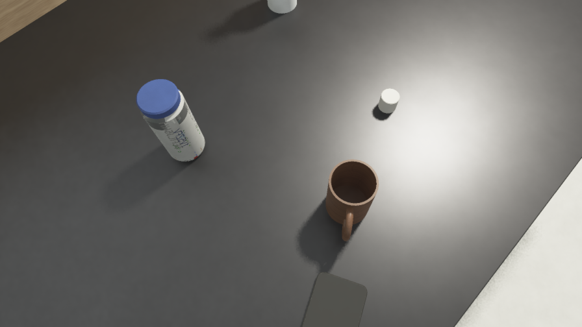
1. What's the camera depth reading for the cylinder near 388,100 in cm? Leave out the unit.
65.3
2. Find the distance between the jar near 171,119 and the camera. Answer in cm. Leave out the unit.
53.5
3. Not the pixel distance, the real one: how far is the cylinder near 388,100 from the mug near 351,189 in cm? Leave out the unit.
16.6
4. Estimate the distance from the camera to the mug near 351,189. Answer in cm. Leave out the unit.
61.8
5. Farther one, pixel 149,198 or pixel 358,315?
pixel 149,198
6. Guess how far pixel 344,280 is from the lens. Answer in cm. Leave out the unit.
55.6
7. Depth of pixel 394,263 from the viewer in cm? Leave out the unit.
57.2
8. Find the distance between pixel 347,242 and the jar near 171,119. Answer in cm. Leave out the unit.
31.3
